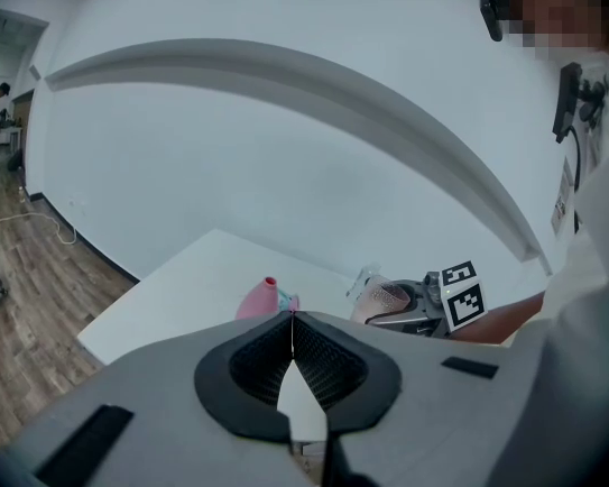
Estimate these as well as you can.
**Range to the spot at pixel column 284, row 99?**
0.535m.

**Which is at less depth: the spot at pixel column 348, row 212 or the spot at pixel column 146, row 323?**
The spot at pixel column 146, row 323.

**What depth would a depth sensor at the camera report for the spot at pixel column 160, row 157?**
0.606m.

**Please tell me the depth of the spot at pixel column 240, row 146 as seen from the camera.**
0.604m.

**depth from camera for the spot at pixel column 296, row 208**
0.698m.

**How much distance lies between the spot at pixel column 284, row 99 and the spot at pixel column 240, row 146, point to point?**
0.265m.

